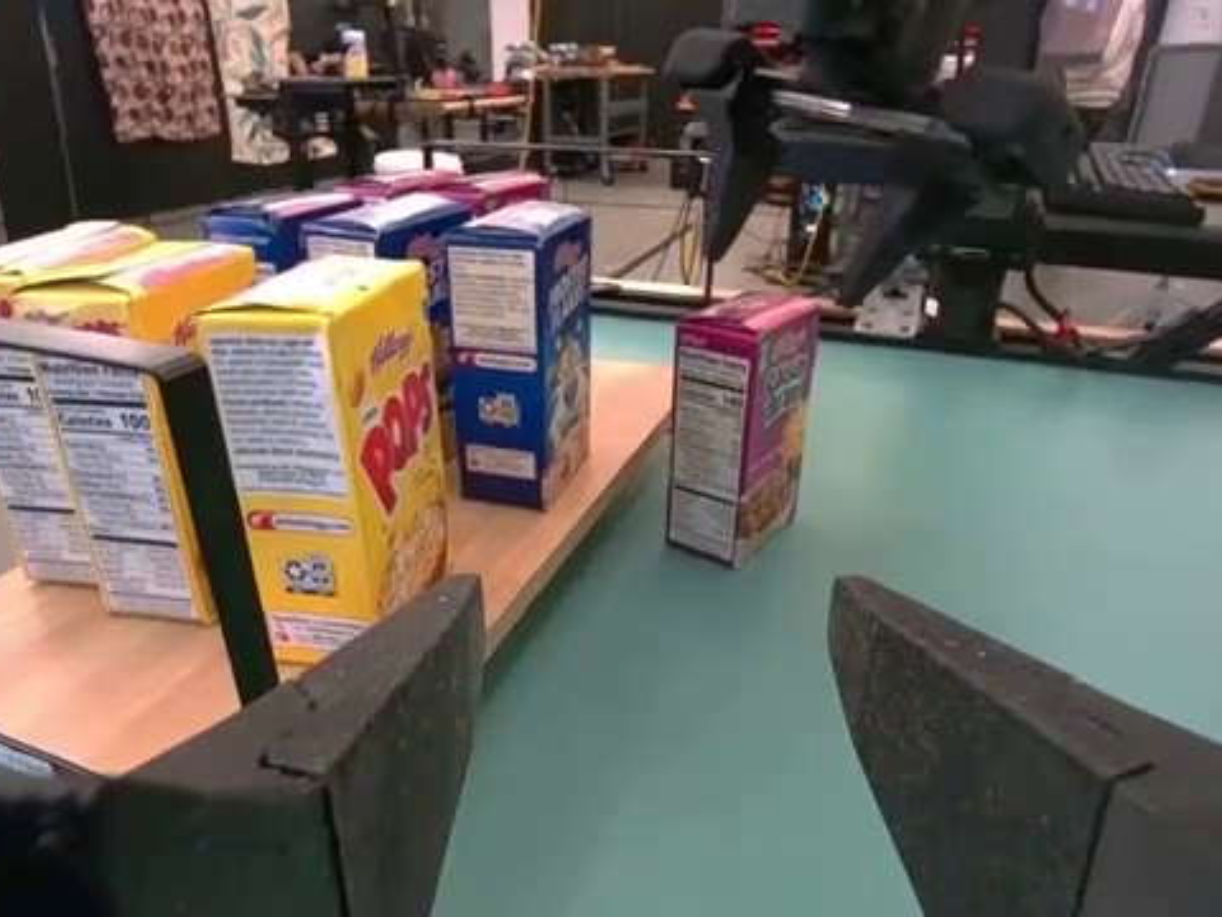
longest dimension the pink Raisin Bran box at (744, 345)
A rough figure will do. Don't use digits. Thirteen centimetres
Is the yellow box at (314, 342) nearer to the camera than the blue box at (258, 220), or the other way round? The yellow box
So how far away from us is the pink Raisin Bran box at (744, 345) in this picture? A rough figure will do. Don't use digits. Thirty-six centimetres
